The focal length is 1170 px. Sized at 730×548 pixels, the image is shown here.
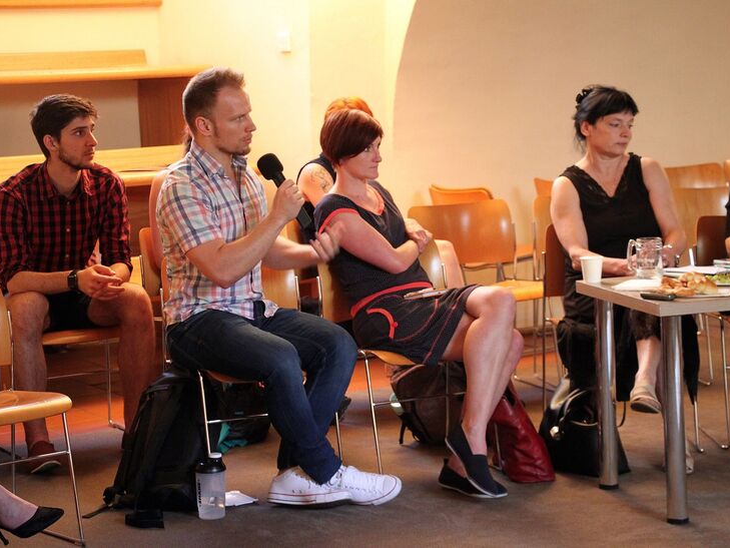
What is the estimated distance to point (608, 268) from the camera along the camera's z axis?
4251 millimetres

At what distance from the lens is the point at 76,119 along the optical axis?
4.63 metres

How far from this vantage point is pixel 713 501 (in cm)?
370

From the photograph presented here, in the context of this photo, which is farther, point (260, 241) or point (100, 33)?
point (100, 33)

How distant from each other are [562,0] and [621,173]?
7.94 ft

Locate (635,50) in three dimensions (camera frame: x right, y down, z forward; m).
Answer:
(1.61, -1.33, 7.01)

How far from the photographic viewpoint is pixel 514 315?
3.99 meters

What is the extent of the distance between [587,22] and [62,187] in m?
3.47

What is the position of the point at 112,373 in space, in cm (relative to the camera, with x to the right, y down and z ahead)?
(-130, 51, 602)

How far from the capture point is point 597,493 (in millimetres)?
3832

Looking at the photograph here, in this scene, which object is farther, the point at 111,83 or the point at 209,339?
the point at 111,83

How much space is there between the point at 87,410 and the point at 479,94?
9.22ft

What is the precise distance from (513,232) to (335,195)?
5.05 feet

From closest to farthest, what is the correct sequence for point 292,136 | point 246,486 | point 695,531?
point 695,531, point 246,486, point 292,136

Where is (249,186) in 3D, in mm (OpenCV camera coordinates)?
(-389, -294, 3957)

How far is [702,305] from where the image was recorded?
3.34m

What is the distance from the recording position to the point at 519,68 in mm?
6689

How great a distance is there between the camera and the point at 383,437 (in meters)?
4.65

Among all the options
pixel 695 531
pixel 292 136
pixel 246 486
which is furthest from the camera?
pixel 292 136

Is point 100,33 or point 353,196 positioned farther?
point 100,33

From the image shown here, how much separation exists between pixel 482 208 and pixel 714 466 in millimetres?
1838

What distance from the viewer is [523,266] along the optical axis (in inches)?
269

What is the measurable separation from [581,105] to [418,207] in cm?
108
